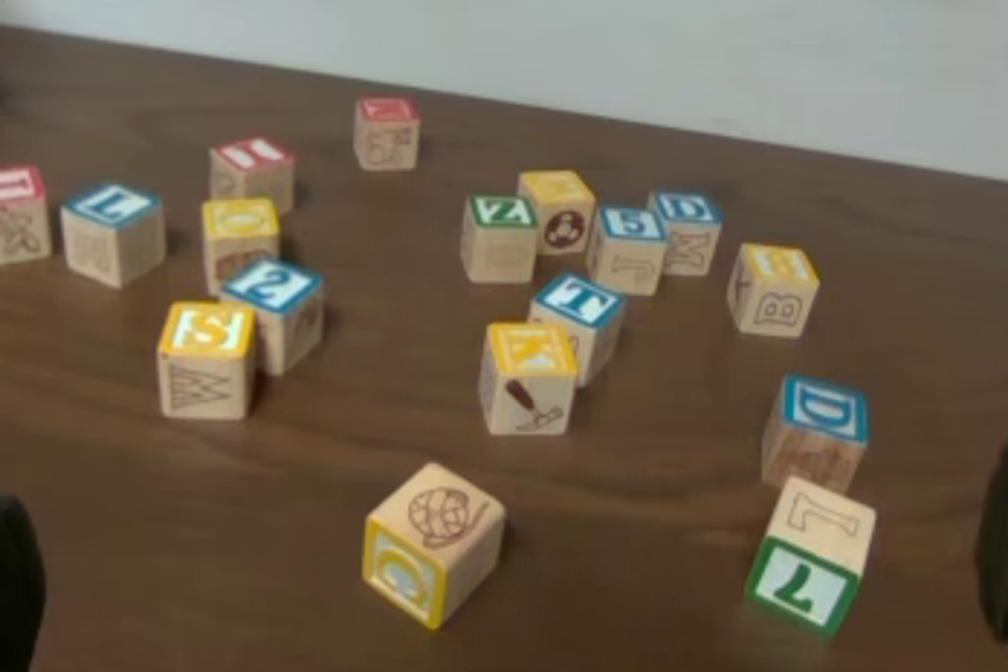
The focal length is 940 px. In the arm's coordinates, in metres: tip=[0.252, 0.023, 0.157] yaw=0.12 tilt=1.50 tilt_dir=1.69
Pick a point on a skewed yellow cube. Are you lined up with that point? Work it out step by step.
Skewed yellow cube: pixel (531, 369)
Where the gripper would land if it went straight down: below the picture
Gap right in the picture ≈ 0.020 m
Gap up in the picture ≈ 0.208 m
Picture right, in the arm's axes = (cos(yaw), sin(yaw)) = (cos(0.12), sin(0.12)) = (0.993, 0.120)
Picture up, in the arm's axes = (-sin(yaw), cos(yaw)) = (-0.120, 0.993)
Move = gap right · picture right + gap up · picture up = 0.020 · (0.993, 0.120) + 0.208 · (-0.120, 0.993) = (-0.005, 0.209) m
Target = tip + move = (0.252, 0.023) + (-0.005, 0.209) = (0.247, 0.232) m
Length of the move = √((-0.005)² + 0.209²) = 0.209 m
Lined up (within 0.02 m)? 0.209 ≥ 0.02, so no
